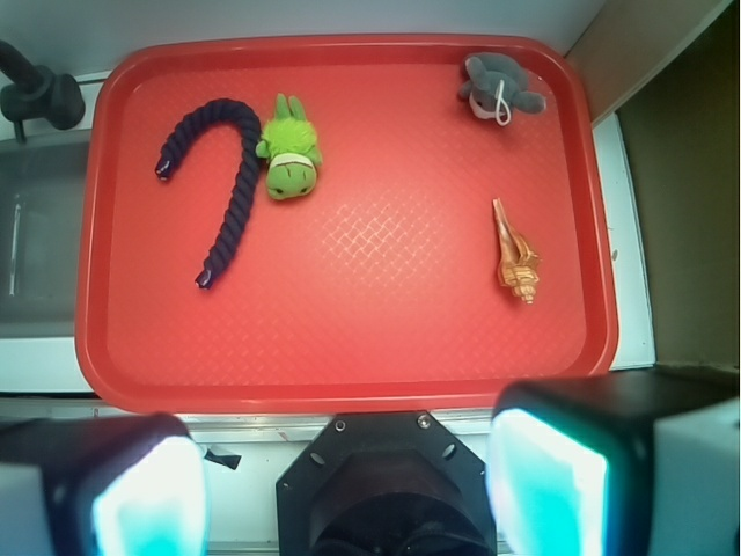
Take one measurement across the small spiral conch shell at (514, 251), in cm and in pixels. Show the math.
True size ~ 2.4 cm
Edge pixels: (500, 252), (534, 250)
Size in pixels = sqrt((534 - 500)**2 + (252 - 250)**2) = 34 px
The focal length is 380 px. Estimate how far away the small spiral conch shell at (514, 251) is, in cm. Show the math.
Depth = focal length * true size / size in pixels = 380 * 2.4 / 34 = 26.8 cm
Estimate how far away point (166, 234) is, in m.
0.306
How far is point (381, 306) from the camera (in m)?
0.299
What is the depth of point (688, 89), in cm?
24.8
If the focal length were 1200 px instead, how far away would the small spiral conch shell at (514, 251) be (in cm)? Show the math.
Depth = focal length * true size / size in pixels = 1200 * 2.4 / 34 = 84.7 cm
